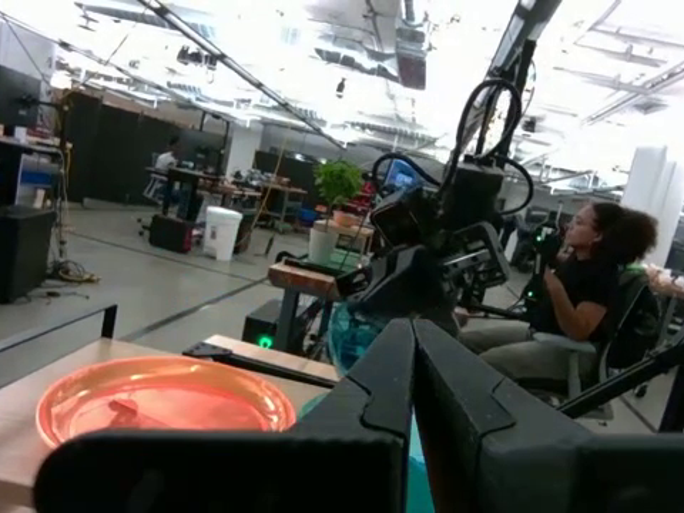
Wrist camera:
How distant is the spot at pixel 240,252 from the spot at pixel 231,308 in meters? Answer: 2.05 m
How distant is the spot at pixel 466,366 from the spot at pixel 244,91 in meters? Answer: 5.92 m
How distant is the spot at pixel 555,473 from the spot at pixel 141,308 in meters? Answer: 3.78 m
